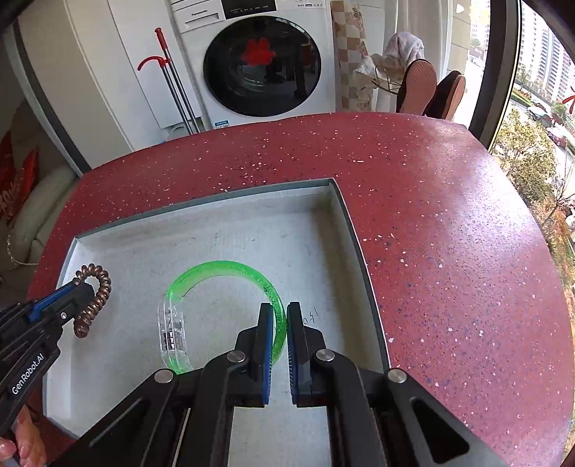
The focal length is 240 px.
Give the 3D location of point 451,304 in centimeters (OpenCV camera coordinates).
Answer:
(13.1, 5.3, 14.6)

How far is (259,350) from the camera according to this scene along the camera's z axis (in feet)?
0.255

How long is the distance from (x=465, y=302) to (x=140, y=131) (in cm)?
114.2

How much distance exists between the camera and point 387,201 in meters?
0.212

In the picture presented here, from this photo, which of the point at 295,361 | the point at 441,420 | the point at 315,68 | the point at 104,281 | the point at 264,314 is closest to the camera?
the point at 441,420

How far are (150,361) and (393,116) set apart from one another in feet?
1.410

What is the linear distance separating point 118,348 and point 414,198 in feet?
1.023

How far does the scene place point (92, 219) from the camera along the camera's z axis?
0.847 ft

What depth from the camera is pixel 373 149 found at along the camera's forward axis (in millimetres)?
262

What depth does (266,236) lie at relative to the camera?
0.196 metres

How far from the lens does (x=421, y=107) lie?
0.550 m

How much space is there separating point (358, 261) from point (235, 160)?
0.201 meters

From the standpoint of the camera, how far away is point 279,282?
17.1cm

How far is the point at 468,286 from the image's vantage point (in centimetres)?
15.2

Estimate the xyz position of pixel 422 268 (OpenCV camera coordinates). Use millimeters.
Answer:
(111, 27, 168)

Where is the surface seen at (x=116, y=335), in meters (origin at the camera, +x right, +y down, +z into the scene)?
(-0.151, 0.087, 0.152)

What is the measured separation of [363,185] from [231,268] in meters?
0.161

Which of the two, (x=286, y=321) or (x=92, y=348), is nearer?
(x=286, y=321)

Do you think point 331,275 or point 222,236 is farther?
point 222,236

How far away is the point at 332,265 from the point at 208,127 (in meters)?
1.100

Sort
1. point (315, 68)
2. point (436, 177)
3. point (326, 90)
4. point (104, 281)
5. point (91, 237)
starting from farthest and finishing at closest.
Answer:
1. point (326, 90)
2. point (315, 68)
3. point (436, 177)
4. point (91, 237)
5. point (104, 281)

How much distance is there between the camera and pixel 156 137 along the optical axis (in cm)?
95.6

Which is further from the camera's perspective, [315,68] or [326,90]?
[326,90]
